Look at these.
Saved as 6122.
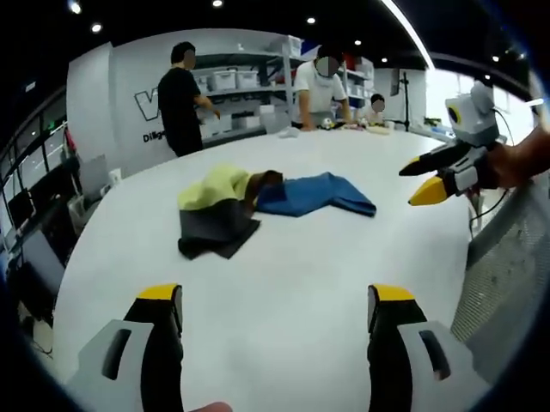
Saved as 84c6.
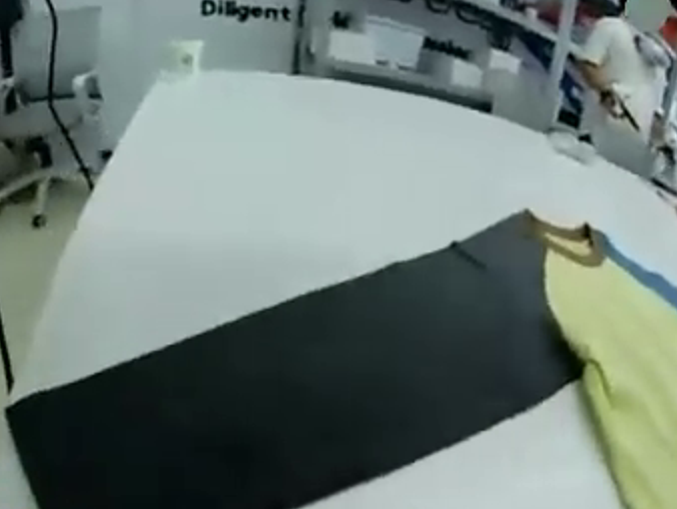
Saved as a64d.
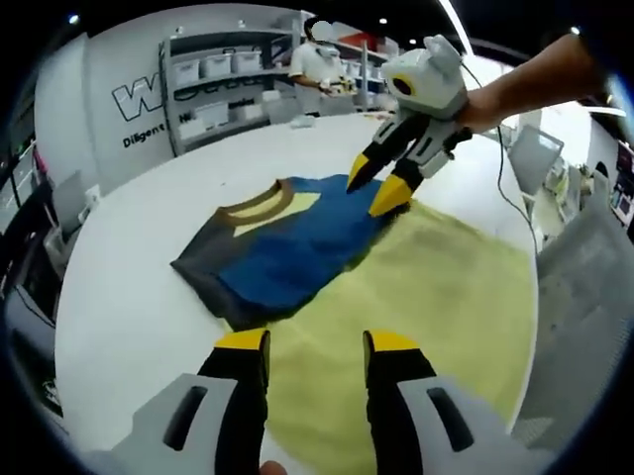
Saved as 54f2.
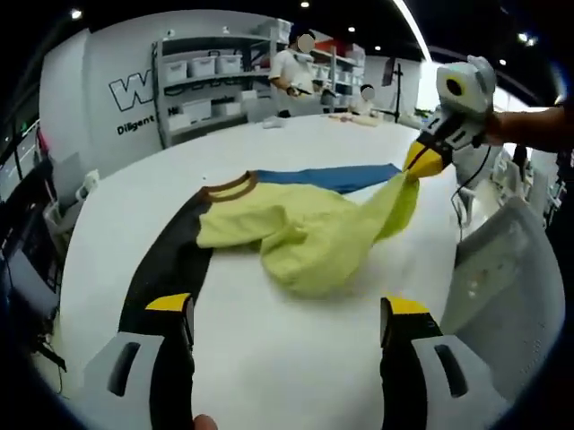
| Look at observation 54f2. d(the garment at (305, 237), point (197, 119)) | 92.3in. |
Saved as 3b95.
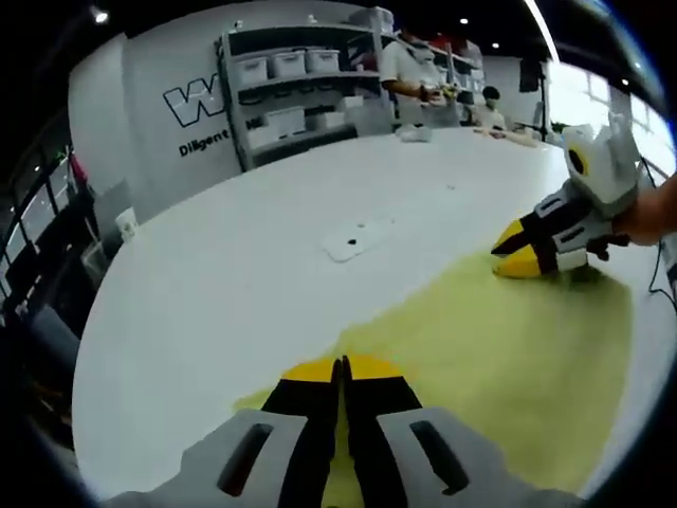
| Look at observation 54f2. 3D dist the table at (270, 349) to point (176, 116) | 86.6in. |
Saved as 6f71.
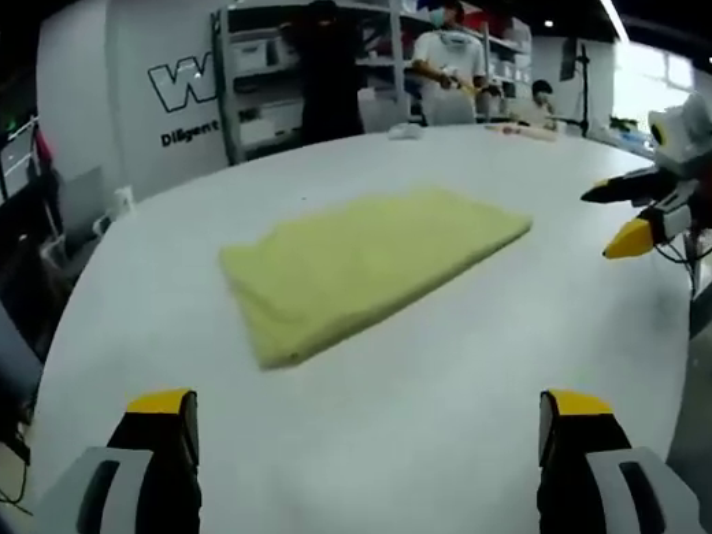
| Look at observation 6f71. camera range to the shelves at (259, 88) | 86.3in. |
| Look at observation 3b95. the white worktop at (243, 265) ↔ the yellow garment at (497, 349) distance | 10.5in. |
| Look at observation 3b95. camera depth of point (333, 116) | 74.1in. |
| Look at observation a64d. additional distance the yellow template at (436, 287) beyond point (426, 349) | 2.0in. |
